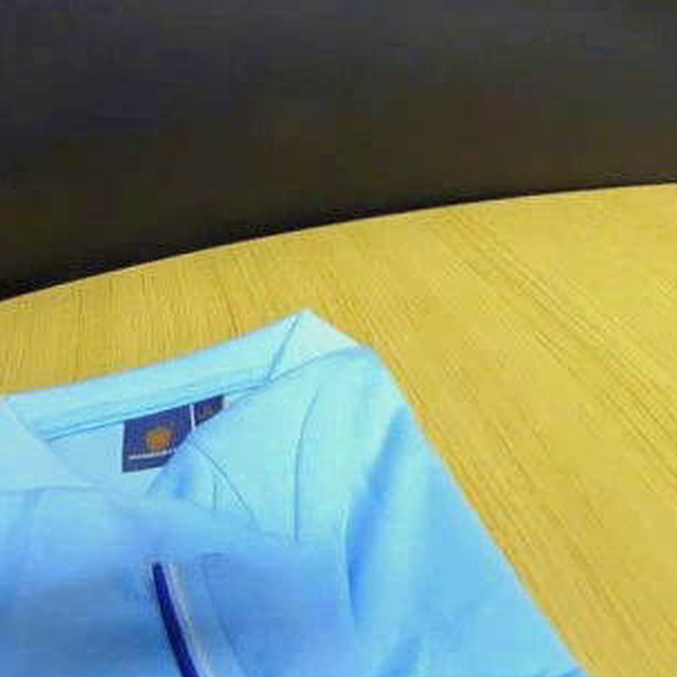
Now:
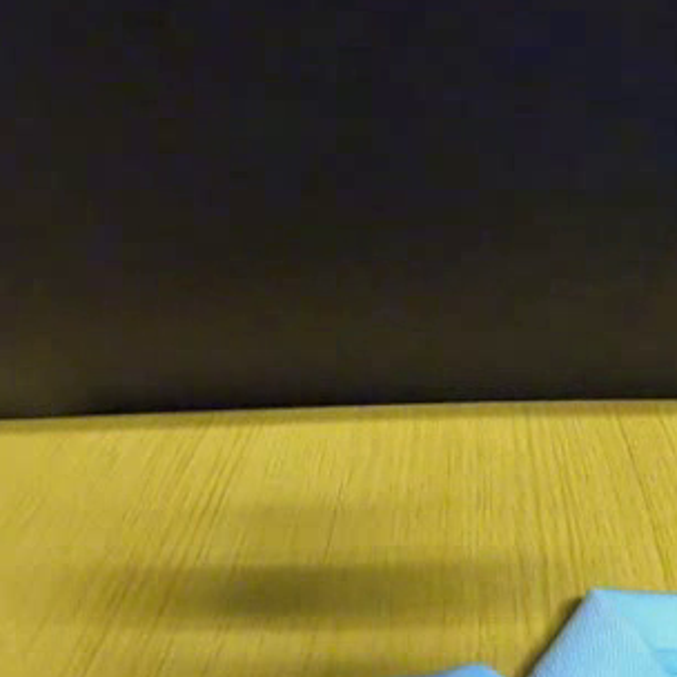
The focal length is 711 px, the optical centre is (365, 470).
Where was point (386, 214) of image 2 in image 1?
out of view
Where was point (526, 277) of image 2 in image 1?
out of view
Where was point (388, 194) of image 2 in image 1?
out of view
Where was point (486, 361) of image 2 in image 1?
out of view
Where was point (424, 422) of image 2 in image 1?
out of view
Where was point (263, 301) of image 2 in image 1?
out of view
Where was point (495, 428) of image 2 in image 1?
out of view
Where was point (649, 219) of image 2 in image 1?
out of view
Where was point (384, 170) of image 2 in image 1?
out of view
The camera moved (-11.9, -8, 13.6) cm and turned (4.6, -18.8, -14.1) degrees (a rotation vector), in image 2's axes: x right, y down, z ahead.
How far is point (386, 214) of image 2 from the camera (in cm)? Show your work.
Match in image 1: out of view, so can't triangulate
Estimated depth: about 19.3 cm
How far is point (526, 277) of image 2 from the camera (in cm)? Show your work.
Match in image 1: out of view, so can't triangulate
Estimated depth: about 21.4 cm
